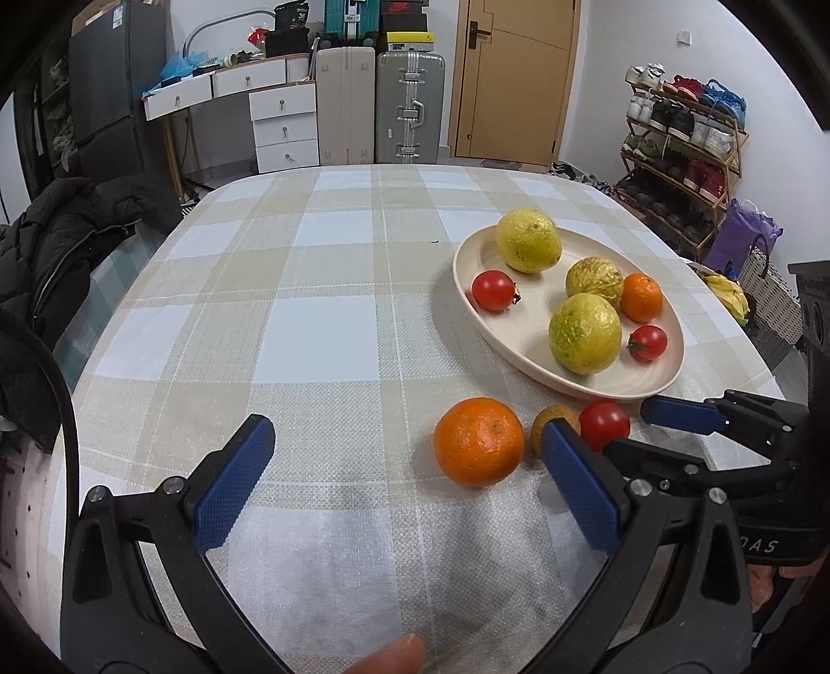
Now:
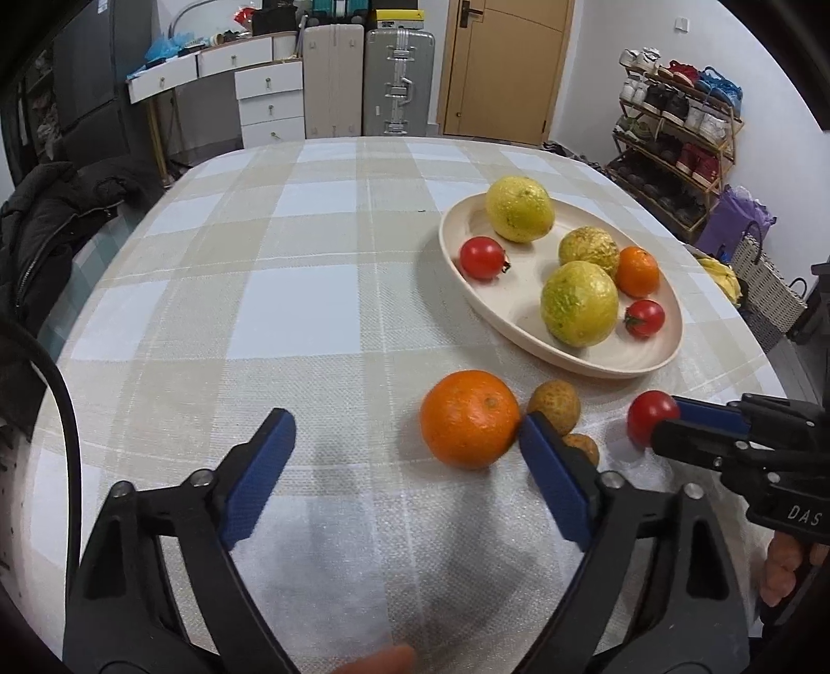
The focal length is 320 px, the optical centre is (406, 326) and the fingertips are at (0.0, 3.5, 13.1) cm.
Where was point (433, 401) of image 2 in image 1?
[445, 426]
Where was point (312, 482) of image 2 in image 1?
[334, 498]
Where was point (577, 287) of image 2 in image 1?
[582, 320]
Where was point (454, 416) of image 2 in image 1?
[463, 441]
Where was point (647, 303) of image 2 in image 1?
[650, 328]
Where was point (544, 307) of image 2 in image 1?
[551, 338]
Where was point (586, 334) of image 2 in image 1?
[591, 363]
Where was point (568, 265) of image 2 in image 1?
[574, 298]
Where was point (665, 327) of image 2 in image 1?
[667, 351]
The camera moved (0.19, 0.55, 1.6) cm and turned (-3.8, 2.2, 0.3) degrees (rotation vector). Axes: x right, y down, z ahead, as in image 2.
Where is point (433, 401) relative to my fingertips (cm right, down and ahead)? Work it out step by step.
Same point in image 1: (445, 426)
Lens distortion: small
Corrected for the turn = (445, 426) rotated by (3.8, -2.2, -0.3) degrees = (432, 403)
Parallax in y = 403 - 401 = 2 px, too small to triangulate
Estimated depth ~ 13.9 cm
Right of the camera = (x - centre x) * depth / focal length = (433 - 406) * 13.9 / 320 = 1.2 cm
Down from the camera = (y - centre y) * depth / focal length = (401 - 326) * 13.9 / 320 = 3.3 cm
From the fingertips = (right, down, depth) - fingertips = (1.2, 3.3, 13.9) - (0.0, 3.5, 13.1) = (1.2, -0.2, 0.8) cm
Between the fingers? maybe
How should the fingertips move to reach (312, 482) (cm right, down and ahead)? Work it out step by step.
Same point in image 1: (334, 498)
Lens distortion: too large to triangulate
Estimated depth ~ 13.9 cm
Right of the camera ~ -4.6 cm
Down from the camera ~ 7.7 cm
From the fingertips = (right, down, depth) - fingertips = (-4.6, 7.7, 13.9) - (0.0, 3.5, 13.1) = (-4.6, 4.2, 0.8) cm
Between the fingers? no
